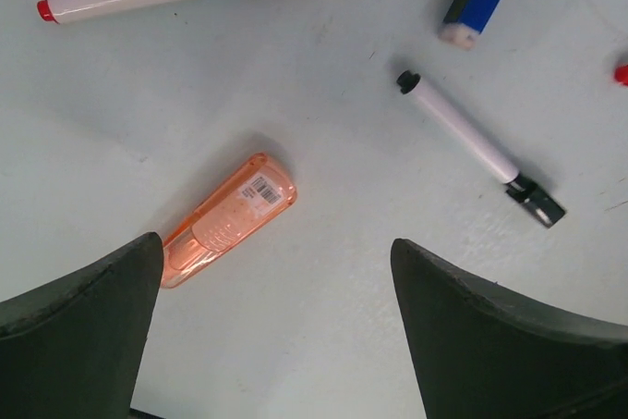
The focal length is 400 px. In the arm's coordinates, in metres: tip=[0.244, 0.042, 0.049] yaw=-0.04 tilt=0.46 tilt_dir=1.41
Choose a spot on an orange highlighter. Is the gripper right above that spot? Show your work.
Orange highlighter: pixel (253, 196)
Going straight down, the gripper lands at: (271, 213)
Gap right in the picture ≈ -0.008 m
Gap up in the picture ≈ 0.009 m
Picture right, in the arm's axes = (cos(yaw), sin(yaw)) = (cos(-0.04), sin(-0.04)) = (0.999, -0.040)
Picture up, in the arm's axes = (-sin(yaw), cos(yaw)) = (0.040, 0.999)
Move = gap right × picture right + gap up × picture up = -0.008 × (0.999, -0.040) + 0.009 × (0.040, 0.999) = (-0.008, 0.009) m
Target = tip + move = (0.244, 0.042) + (-0.008, 0.009) = (0.236, 0.051) m
Length of the move = √((-0.008)² + 0.009²) = 0.012 m
Lined up (within 0.02 m)? 0.012 < 0.02, so yes
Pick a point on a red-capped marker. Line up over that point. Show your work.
Red-capped marker: pixel (77, 5)
Going straight down, the gripper lands at: (271, 213)
Gap right in the picture ≈ -0.068 m
Gap up in the picture ≈ 0.083 m
Picture right, in the arm's axes = (cos(yaw), sin(yaw)) = (cos(-0.04), sin(-0.04)) = (0.999, -0.040)
Picture up, in the arm's axes = (-sin(yaw), cos(yaw)) = (0.040, 0.999)
Move = gap right × picture right + gap up × picture up = -0.068 × (0.999, -0.040) + 0.083 × (0.040, 0.999) = (-0.065, 0.086) m
Target = tip + move = (0.244, 0.042) + (-0.065, 0.086) = (0.179, 0.128) m
Length of the move = √((-0.065)² + 0.086²) = 0.108 m
Lined up before moving (within 0.02 m)? 0.108 ≥ 0.02, so no
